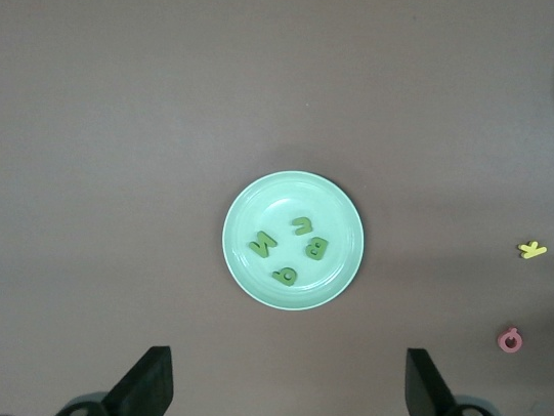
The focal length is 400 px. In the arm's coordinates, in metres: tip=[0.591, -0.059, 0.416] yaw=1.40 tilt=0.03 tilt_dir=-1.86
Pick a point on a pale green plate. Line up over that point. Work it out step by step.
Pale green plate: at (240, 225)
Spot straight below the gripper: (315, 239)
Offset right in the image: about -0.108 m
Offset up in the image: about 0.021 m
Image right, in the arm's axes = (cos(yaw), sin(yaw)) = (cos(1.40), sin(1.40)) = (0.170, 0.985)
Image up, in the arm's axes = (-sin(yaw), cos(yaw)) = (-0.985, 0.170)
Move = offset right * image right + offset up * image up = -0.108 * (0.170, 0.985) + 0.021 * (-0.985, 0.170) = (-0.039, -0.103) m
Goal = tip + move = (0.591, -0.059) + (-0.039, -0.103) = (0.552, -0.162) m
Length of the move = sqrt((-0.039)^2 + (-0.103)^2) = 0.110 m
Lined up before the move (within 0.02 m)? 0.110 >= 0.02, so no
